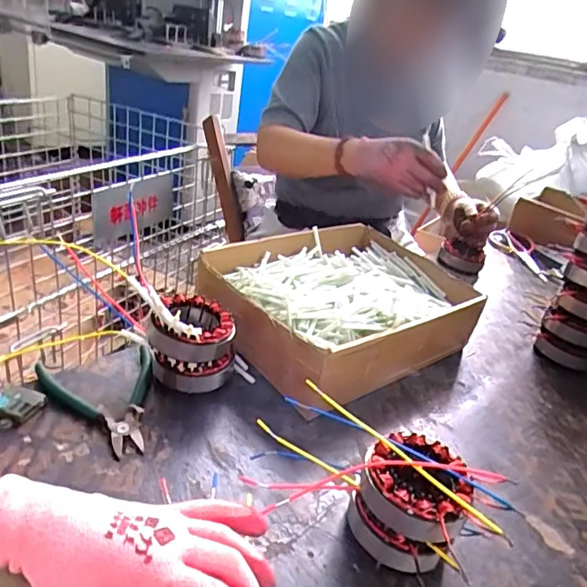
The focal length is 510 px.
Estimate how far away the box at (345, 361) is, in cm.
67.6
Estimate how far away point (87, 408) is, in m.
0.489
